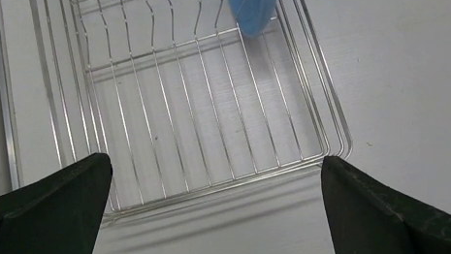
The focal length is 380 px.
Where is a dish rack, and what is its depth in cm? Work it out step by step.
Position in the image: (199, 110)
Endpoints: (44, 75), (304, 1)
Span in pixels = sqrt((304 - 44)**2 + (75 - 1)**2) = 270 px
Real span ~ 38.9 cm
Depth = focal length * real span / span in pixels = 380 * 38.9 / 270 = 54.7 cm
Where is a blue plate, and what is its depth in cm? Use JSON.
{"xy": [246, 1], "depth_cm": 46.4}
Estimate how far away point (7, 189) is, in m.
0.533
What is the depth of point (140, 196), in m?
0.508
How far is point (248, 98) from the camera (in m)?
0.521
